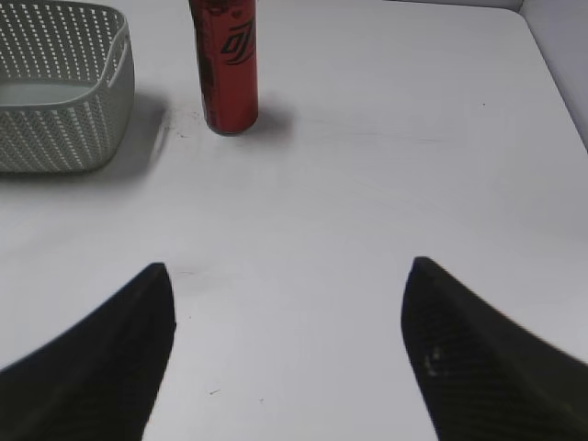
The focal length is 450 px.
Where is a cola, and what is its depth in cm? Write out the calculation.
Position in the image: (223, 63)
Edges: (199, 67), (256, 66)
Span in pixels = √((256 - 199)² + (67 - 66)²) = 57 px
Real span ≈ 5.0 cm
Depth = focal length · real span / span in pixels = 450 · 5.0 / 57 = 39.5 cm
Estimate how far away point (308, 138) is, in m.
0.454
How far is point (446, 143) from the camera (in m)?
0.454
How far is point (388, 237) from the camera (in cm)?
38.3
